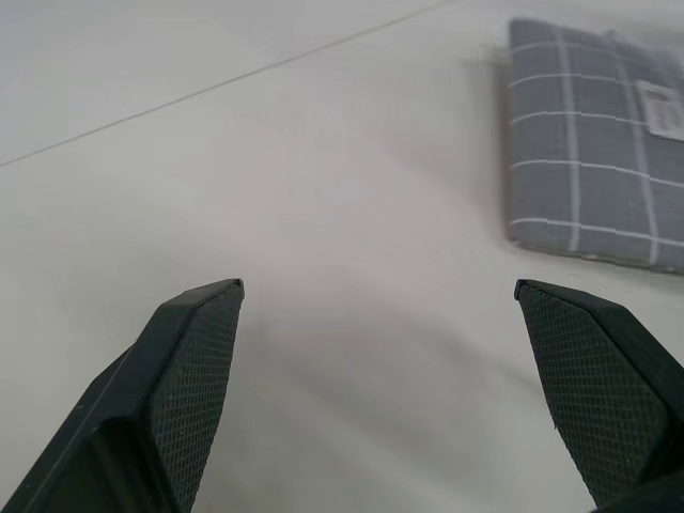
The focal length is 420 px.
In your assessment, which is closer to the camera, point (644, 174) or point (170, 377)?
point (170, 377)

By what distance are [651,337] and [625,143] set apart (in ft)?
0.673

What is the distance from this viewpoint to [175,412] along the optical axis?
0.210ft

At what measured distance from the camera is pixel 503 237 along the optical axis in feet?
0.691

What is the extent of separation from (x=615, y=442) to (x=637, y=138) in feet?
0.736

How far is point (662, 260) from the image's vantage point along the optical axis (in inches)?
7.55

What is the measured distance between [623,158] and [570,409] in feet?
0.634

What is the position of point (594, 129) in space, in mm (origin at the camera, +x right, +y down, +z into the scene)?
(140, -72, 234)

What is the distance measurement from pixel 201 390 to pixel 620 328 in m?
0.073

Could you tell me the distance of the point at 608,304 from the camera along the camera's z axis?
0.077m

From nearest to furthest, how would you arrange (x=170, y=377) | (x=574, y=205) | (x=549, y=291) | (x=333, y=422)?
(x=170, y=377) < (x=549, y=291) < (x=333, y=422) < (x=574, y=205)

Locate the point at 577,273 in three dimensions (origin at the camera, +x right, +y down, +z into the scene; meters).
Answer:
(0.111, 0.007, 0.199)

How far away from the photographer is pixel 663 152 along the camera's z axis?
0.228 metres

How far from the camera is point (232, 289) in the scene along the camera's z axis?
0.095 meters

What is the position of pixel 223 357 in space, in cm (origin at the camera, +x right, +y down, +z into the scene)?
(-2.5, 2.1, 8.8)

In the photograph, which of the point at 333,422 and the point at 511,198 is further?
the point at 511,198

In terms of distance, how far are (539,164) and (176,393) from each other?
21.5 cm

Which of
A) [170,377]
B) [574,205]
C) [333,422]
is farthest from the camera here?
[574,205]

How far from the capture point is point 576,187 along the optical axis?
20.8cm

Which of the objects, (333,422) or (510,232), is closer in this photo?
(333,422)

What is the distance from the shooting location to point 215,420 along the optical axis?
80 millimetres

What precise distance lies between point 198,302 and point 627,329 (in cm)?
7.5

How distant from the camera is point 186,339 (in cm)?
6.9
